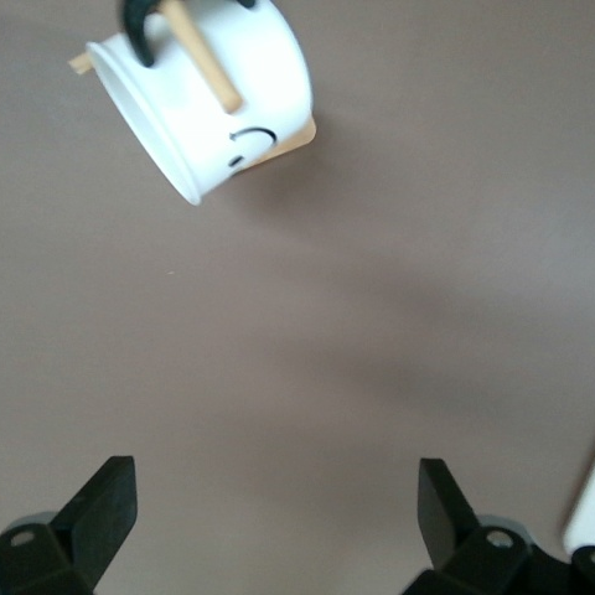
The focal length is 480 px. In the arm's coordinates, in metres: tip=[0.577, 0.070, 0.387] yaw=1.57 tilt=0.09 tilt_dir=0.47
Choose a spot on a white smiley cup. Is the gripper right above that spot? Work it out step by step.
White smiley cup: at (200, 145)
Going straight down, the gripper lands at: (284, 301)
Error right in the image ~ -0.036 m
Error up in the image ~ 0.127 m
Image right, in the arm's axes = (cos(yaw), sin(yaw)) = (cos(1.57), sin(1.57)) = (0.001, 1.000)
Image up, in the arm's axes = (-sin(yaw), cos(yaw)) = (-1.000, 0.001)
Move = error right * image right + error up * image up = -0.036 * (0.001, 1.000) + 0.127 * (-1.000, 0.001) = (-0.127, -0.036) m
Target = tip + move = (0.577, 0.070) + (-0.127, -0.036) = (0.450, 0.034) m
Length of the move = sqrt((-0.127)**2 + (-0.036)**2) = 0.132 m
Lined up (within 0.02 m)? 0.132 >= 0.02, so no
